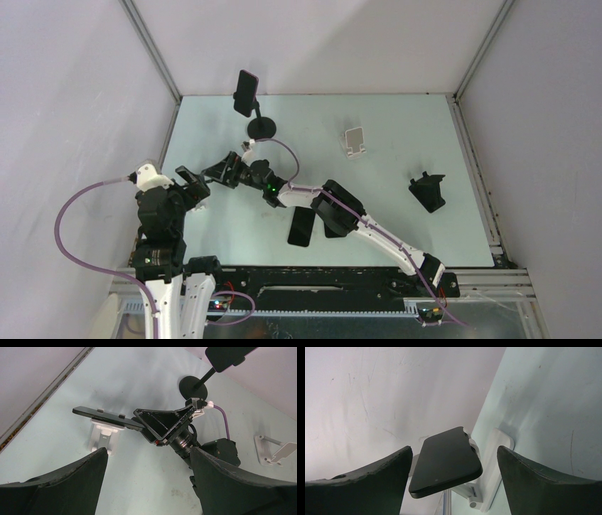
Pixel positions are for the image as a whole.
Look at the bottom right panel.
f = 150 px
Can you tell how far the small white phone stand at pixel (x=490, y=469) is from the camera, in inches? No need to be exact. That's 8 inches.
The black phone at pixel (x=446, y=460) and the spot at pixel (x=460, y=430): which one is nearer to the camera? Looks like the black phone at pixel (x=446, y=460).
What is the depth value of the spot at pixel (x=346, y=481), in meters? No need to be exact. Estimated at 0.07 meters.
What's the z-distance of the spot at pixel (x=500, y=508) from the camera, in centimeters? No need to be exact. Its depth is about 17 centimeters.
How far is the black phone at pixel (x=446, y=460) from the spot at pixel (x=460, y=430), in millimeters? It's about 97 millimeters.
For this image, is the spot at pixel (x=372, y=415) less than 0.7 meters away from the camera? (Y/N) Y
